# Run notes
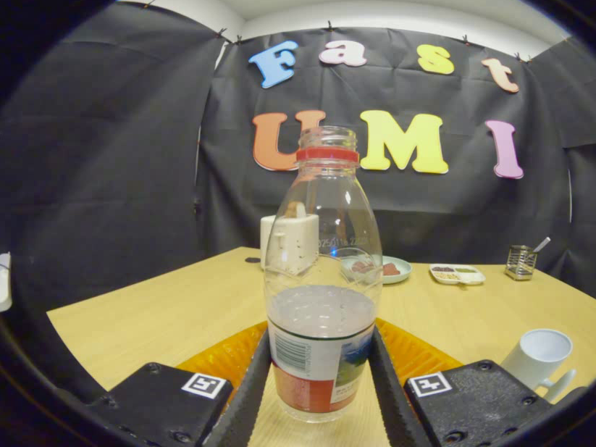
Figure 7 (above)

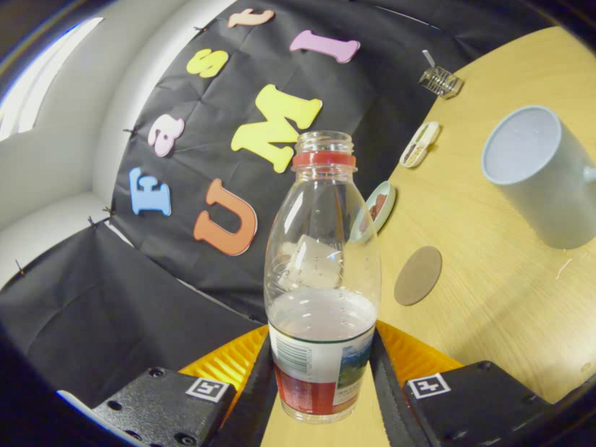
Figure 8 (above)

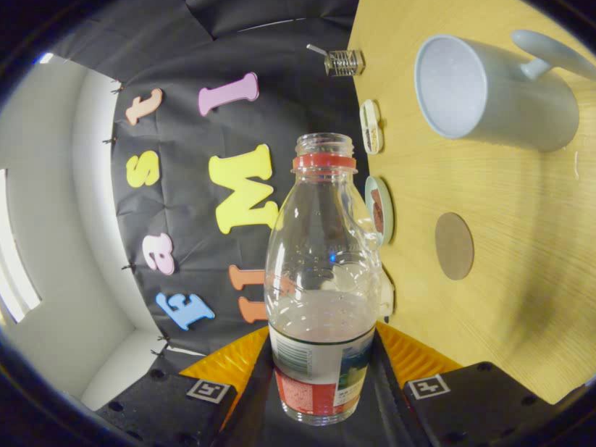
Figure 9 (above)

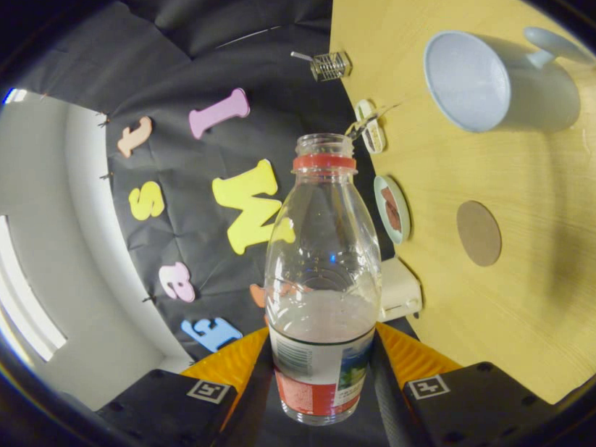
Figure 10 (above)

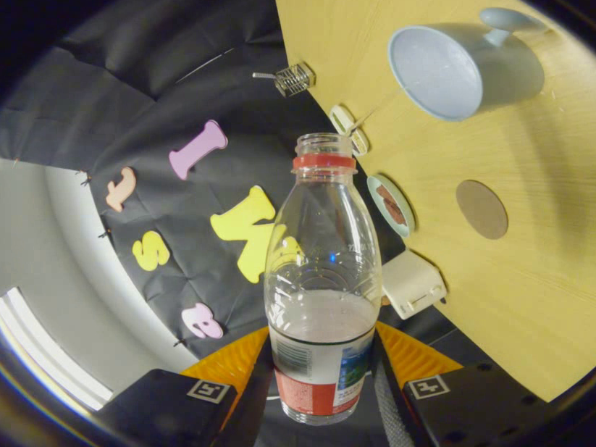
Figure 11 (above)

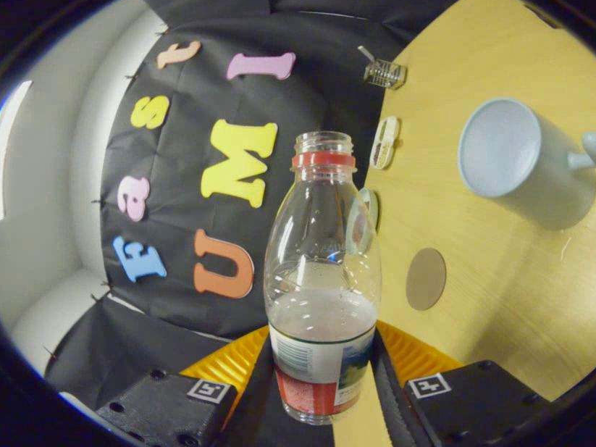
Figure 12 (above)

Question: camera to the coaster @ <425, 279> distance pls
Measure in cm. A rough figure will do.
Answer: 33 centimetres

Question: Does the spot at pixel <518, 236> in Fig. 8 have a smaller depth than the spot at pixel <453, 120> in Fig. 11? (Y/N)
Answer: N

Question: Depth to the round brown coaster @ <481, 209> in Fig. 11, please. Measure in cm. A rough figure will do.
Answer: 29 centimetres

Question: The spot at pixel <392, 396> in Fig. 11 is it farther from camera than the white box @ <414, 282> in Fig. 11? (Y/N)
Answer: N

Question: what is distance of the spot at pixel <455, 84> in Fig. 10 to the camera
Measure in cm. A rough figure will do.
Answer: 13 centimetres

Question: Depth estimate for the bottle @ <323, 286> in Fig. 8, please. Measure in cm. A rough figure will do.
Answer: 10 centimetres

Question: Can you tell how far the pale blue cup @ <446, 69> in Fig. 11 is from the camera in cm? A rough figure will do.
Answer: 13 centimetres

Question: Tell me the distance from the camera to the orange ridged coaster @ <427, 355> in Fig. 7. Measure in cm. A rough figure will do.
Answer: 8 centimetres

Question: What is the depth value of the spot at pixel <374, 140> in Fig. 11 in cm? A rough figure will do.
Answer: 53 centimetres

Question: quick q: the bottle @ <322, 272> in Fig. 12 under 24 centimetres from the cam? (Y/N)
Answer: Y

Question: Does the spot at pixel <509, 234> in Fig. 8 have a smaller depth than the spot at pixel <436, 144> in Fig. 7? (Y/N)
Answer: Y

